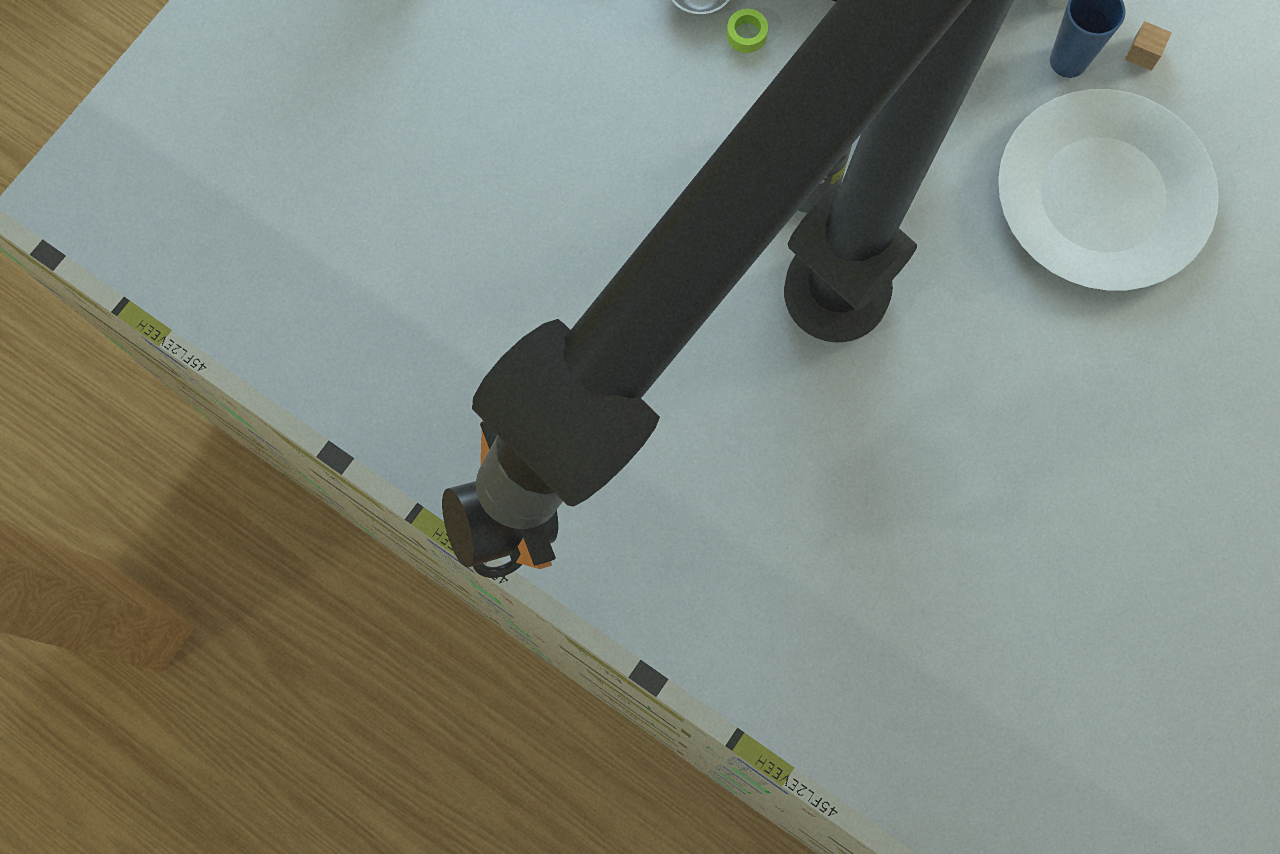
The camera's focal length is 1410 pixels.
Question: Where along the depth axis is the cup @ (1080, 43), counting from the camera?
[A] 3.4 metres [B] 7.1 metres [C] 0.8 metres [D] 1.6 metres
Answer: D

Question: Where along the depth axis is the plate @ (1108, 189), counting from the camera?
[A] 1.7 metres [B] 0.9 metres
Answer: A

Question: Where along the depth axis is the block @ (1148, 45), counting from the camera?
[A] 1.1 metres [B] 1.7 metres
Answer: B

